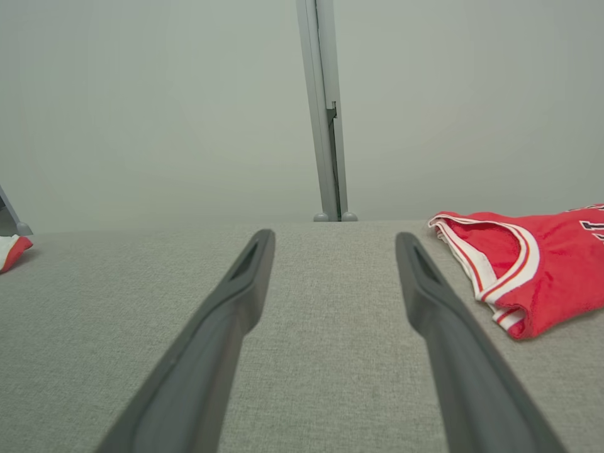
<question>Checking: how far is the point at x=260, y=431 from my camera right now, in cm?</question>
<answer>19.8 cm</answer>
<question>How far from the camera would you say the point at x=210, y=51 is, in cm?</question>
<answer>65.3 cm</answer>
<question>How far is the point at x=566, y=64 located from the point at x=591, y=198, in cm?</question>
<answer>29.4 cm</answer>
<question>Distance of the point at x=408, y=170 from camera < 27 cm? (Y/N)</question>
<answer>N</answer>
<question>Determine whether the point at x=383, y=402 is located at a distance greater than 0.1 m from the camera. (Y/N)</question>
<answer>Y</answer>
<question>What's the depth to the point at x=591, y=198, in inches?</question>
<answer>23.1 in</answer>
